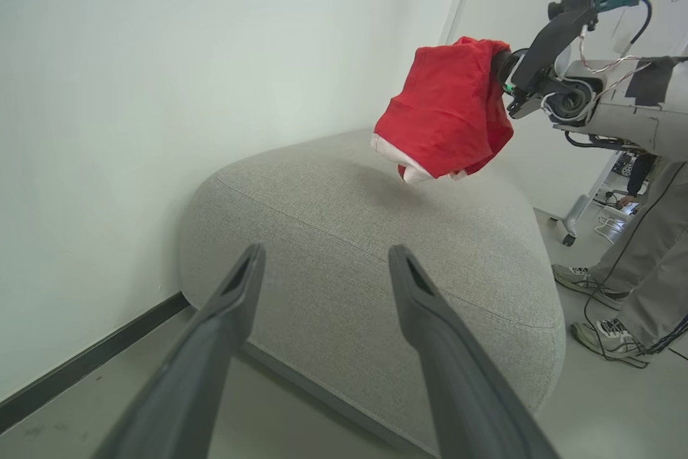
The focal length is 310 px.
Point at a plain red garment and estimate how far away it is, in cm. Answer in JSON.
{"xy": [444, 123], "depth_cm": 37.3}
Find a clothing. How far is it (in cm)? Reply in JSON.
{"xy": [674, 266], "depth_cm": 69.9}
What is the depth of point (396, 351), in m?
0.379
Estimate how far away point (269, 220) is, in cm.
41.2
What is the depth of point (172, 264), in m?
0.559
